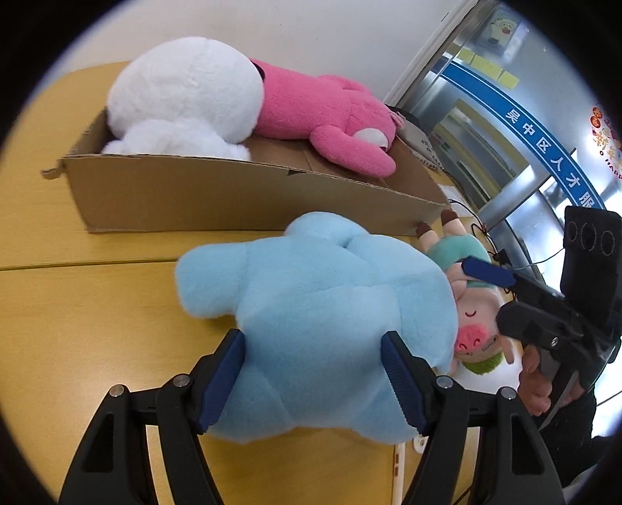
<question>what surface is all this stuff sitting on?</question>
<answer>It's on a yellowish wood-look tabletop.</answer>
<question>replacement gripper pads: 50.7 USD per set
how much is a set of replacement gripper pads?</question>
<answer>50.7 USD</answer>
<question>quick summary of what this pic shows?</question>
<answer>A gripper's two fingers are at a light blue plush toy on a table, with a box of plush toys behind it and a second gripper by a pig plush on the right.</answer>
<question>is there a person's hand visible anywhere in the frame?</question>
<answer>Yes, there's a hand at the right side holding a black gripper device.</answer>
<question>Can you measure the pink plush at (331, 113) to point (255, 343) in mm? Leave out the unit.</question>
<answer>312</answer>
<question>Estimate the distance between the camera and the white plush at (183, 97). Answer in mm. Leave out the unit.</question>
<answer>126</answer>
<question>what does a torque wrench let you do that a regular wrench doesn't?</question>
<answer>It lets you tighten a fastener to a specific torque.</answer>
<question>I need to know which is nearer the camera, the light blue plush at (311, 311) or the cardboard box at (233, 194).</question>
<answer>light blue plush</answer>
